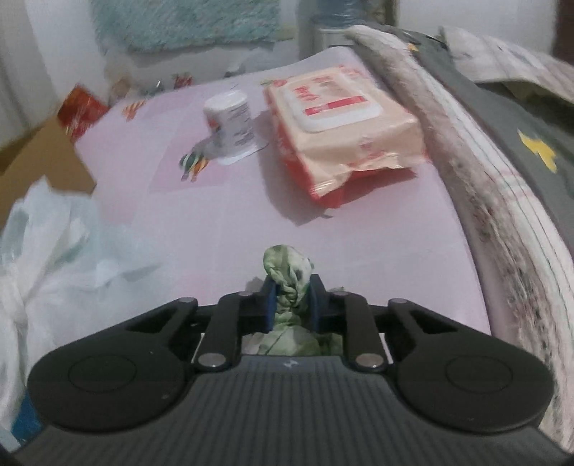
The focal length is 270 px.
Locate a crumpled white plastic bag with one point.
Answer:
(47, 243)

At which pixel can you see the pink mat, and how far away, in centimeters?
(377, 243), 19.7 centimeters

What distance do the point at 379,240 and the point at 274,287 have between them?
110 millimetres

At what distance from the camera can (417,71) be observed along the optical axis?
10.34 inches

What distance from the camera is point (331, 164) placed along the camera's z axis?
0.656 ft

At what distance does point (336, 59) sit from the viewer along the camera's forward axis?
16.19 inches

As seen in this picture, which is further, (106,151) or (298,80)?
(106,151)

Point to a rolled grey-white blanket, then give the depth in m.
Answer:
(502,186), 0.166 m

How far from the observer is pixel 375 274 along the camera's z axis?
0.182 m

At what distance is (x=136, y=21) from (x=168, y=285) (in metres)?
1.824

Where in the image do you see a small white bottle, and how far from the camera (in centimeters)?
(231, 119), 25.7 centimeters

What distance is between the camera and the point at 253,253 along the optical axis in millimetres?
209

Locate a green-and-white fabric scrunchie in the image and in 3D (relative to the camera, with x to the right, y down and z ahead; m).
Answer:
(289,272), at (-0.002, 0.024, 0.127)

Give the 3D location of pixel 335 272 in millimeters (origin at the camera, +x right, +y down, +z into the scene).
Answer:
(31, 36, 190)

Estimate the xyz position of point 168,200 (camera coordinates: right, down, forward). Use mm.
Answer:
(-129, -23, 259)

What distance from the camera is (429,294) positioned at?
0.540 ft

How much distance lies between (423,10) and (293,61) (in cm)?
96.4

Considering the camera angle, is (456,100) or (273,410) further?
(456,100)

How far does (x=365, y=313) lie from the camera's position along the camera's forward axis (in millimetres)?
81

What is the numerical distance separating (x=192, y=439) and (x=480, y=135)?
28.2 cm

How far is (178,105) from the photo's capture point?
0.410m

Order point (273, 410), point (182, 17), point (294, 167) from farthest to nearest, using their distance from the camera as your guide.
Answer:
point (182, 17) → point (294, 167) → point (273, 410)
